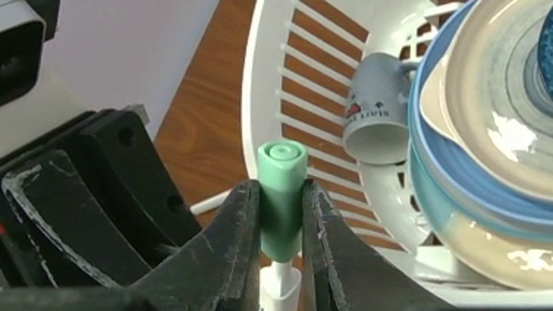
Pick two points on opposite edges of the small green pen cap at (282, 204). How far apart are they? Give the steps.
True size ≈ 3.2 cm
Opposite edges: (282, 141), (282, 261)
Size in the image = 261 - 141 = 120 px
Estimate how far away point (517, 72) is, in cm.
41.8
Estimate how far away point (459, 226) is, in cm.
42.2
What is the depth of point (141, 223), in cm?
21.8
